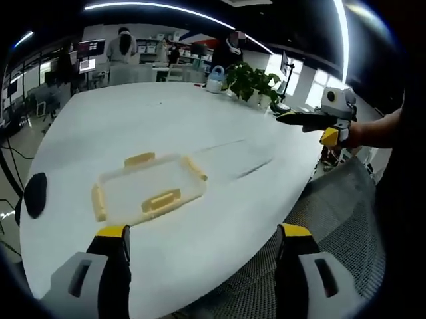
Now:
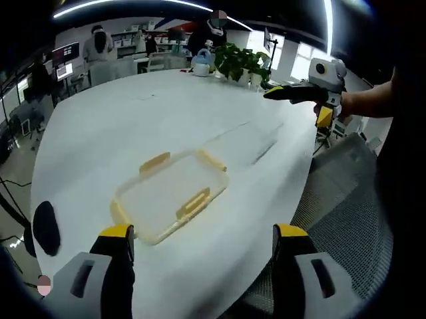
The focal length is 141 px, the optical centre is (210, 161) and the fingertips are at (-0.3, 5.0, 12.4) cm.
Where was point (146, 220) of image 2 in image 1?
[117, 206]
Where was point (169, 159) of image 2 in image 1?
[153, 159]
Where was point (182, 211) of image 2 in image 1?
[147, 204]
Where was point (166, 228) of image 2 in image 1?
[131, 219]
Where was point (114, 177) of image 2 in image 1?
[103, 166]
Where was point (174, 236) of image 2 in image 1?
[138, 227]
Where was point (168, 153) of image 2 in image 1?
[152, 153]
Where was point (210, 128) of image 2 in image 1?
[205, 140]
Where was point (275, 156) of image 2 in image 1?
[265, 174]
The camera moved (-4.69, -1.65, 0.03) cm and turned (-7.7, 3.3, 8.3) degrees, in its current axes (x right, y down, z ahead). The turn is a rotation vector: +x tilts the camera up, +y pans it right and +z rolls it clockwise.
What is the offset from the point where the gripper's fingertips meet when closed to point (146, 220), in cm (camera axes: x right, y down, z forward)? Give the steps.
Same point in image 1: (117, 206)
Lens distortion: too large to triangulate
Depth by eye ≈ 16.8 cm
Right of the camera ≈ -8.9 cm
Down from the camera ≈ 8.1 cm
From the fingertips = (right, down, depth) − fingertips = (-8.9, 8.1, 16.8) − (-0.3, 5.0, 12.4) = (-8.6, 3.1, 4.4) cm
Would closing now pinch that exact spot? no
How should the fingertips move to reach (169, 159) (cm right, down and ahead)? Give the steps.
Same point in image 1: (153, 159)
Lens distortion: too large to triangulate
Depth by eye ≈ 24.3 cm
Right of the camera = (x − centre x) × depth / focal length = (169 − 210) × 24.3 / 141 = -7.1 cm
Down from the camera = (y − centre y) × depth / focal length = (159 − 161) × 24.3 / 141 = -0.3 cm
From the fingertips = (right, down, depth) − fingertips = (-7.1, -0.3, 24.3) − (-0.3, 5.0, 12.4) = (-6.8, -5.3, 11.9) cm
Would closing now pinch that exact spot? no
